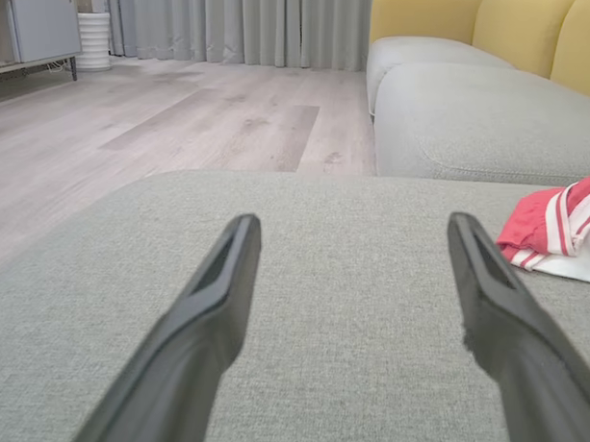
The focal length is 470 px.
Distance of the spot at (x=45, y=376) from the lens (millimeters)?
Estimated at 265 mm.
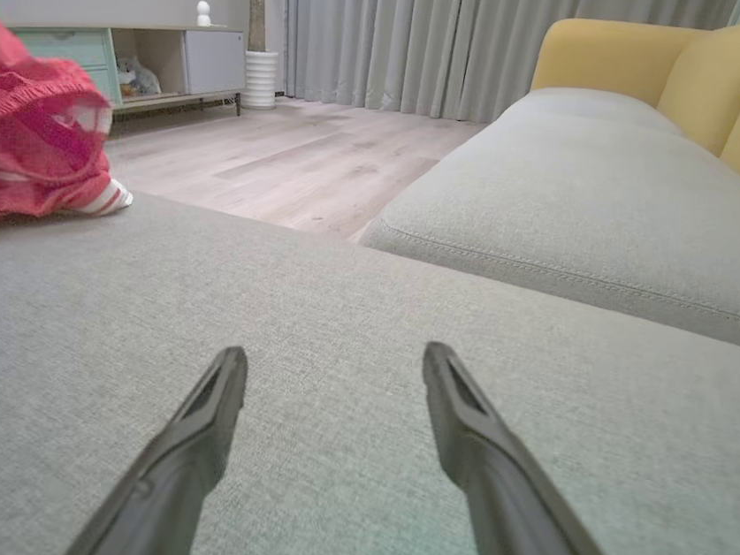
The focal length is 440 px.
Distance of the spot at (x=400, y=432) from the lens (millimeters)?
Estimated at 168 mm.
